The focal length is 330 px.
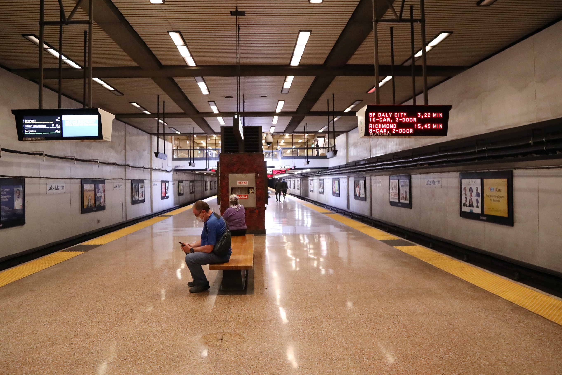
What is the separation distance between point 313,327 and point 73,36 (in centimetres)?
632

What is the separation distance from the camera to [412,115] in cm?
475

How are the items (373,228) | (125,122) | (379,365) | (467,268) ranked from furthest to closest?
(125,122) > (373,228) > (467,268) > (379,365)

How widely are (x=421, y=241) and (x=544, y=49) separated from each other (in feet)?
17.6

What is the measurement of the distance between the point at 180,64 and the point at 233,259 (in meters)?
5.09

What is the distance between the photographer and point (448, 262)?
6352 millimetres

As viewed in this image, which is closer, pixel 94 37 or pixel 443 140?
pixel 94 37

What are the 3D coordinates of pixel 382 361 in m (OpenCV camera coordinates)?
(0.88, 1.50, 2.91)

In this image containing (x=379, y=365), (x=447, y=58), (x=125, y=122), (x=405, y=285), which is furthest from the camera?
(x=125, y=122)

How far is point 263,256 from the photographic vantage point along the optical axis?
271 inches

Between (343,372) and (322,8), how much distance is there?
5.02 m

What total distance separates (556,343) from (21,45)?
29.7 feet

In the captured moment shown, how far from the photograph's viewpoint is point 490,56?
697 centimetres

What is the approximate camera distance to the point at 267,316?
3871mm

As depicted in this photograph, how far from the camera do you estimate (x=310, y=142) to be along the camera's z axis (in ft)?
112

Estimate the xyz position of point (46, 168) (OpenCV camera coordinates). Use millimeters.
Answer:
(-5944, -486, 8133)

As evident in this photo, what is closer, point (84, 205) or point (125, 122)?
point (84, 205)

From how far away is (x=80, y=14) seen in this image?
203 inches

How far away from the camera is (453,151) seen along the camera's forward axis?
7.74 metres

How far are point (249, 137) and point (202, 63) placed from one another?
276 cm

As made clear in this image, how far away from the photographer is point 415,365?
113 inches

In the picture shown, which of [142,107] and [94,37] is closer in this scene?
[94,37]

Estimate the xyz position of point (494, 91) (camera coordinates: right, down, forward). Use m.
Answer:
(4.38, -1.98, 6.76)
